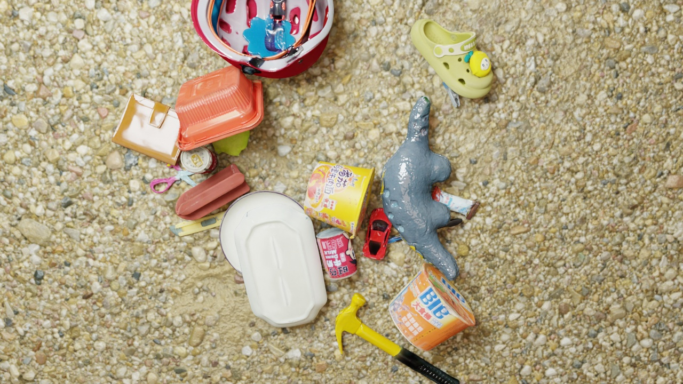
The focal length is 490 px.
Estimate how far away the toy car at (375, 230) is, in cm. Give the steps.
Opposite edges: (382, 208), (371, 258)
Physical span ≈ 10.5 cm
Span in pixels = √((382 − 371)² + (258 − 208)²) = 51 px
Distance from the camera = focal length × physical span ÷ span in pixels = 490 × 10.5 ÷ 51 = 100.9 cm
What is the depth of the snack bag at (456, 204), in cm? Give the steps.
Opposite edges: (431, 195), (476, 211)
Physical span ≈ 9.6 cm
Span in pixels = √((476 − 431)² + (211 − 195)²) = 48 px
Distance from the camera = focal length × physical span ÷ span in pixels = 490 × 9.6 ÷ 48 = 98.0 cm
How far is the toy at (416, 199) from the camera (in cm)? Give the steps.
Opposite edges: (419, 98), (448, 279)
Physical span ≈ 35.6 cm
Span in pixels = √((448 − 419)² + (279 − 98)²) = 183 px
Distance from the camera = focal length × physical span ÷ span in pixels = 490 × 35.6 ÷ 183 = 95.3 cm
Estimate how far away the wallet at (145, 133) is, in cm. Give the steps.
Opposite edges: (116, 128), (180, 153)
Physical span ≈ 13.5 cm
Span in pixels = √((180 − 116)² + (153 − 128)²) = 69 px
Distance from the camera = focal length × physical span ÷ span in pixels = 490 × 13.5 ÷ 69 = 95.9 cm
